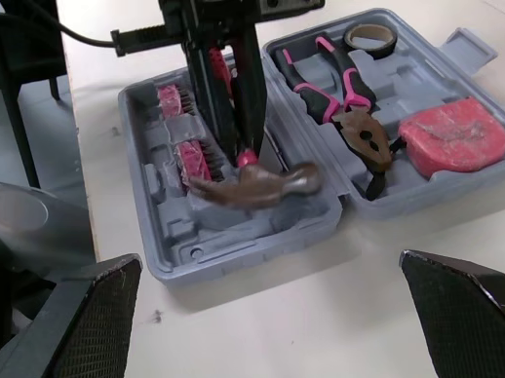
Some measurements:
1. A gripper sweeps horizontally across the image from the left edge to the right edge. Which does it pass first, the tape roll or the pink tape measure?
The tape roll
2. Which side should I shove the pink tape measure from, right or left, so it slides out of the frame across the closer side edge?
Left
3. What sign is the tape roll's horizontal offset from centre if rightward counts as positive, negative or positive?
Positive
